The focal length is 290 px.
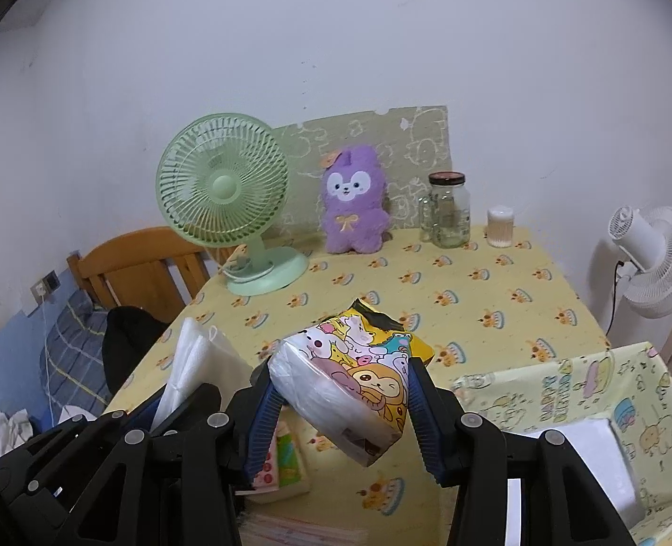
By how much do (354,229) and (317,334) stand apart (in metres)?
0.47

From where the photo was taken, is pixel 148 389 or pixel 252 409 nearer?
pixel 252 409

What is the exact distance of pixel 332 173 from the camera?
1.892 ft

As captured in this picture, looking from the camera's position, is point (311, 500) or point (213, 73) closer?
point (311, 500)

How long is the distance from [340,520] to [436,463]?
0.18m

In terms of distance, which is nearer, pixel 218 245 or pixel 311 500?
pixel 311 500

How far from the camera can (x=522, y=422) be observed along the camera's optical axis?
7.03 inches

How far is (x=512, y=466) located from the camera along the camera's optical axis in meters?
0.06

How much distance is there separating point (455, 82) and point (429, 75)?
57 millimetres

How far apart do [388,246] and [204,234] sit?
356 mm

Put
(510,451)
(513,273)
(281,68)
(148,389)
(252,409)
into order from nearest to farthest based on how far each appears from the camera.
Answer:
1. (510,451)
2. (252,409)
3. (148,389)
4. (513,273)
5. (281,68)

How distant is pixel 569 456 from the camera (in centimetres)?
4.8

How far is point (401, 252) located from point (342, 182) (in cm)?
18.1

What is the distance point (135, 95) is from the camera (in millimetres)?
573

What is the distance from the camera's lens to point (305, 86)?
0.54 meters

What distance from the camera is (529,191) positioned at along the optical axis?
0.55 m

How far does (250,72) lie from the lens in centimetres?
53.2

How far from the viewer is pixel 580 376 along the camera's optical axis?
5.90 inches

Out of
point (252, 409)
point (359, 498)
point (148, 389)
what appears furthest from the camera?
point (148, 389)

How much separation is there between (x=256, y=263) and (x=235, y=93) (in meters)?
0.41

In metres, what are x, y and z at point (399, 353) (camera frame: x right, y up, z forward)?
(0.028, -0.035, 0.122)

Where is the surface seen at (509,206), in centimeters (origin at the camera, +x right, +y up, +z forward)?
(40.0, 16.0, 58.2)

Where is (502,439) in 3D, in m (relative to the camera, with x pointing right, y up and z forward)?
(0.046, -0.046, 0.062)
